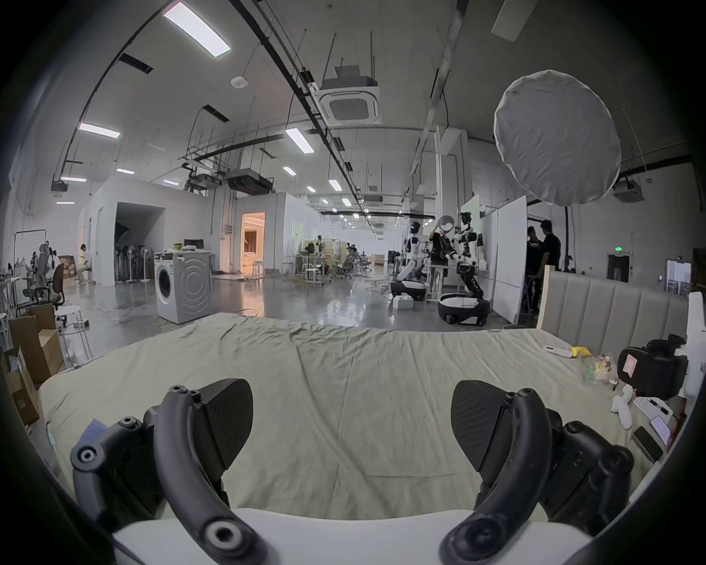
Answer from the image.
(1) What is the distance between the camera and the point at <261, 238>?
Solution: Approximately 713 centimeters.
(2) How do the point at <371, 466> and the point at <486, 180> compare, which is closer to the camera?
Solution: The nearer one is the point at <371, 466>.
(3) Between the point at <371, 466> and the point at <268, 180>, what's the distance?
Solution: Best guess: 827 centimeters.
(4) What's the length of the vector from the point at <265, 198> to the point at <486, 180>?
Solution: About 772 centimeters, straight-line.
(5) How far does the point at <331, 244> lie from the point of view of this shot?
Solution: Estimated at 714 centimeters.
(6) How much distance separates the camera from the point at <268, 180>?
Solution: I'd estimate 672 centimeters.
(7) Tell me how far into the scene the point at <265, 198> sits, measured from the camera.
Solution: It's roughly 682 centimeters from the lens.
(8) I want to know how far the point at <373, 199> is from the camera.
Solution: Looks like 753 centimeters.
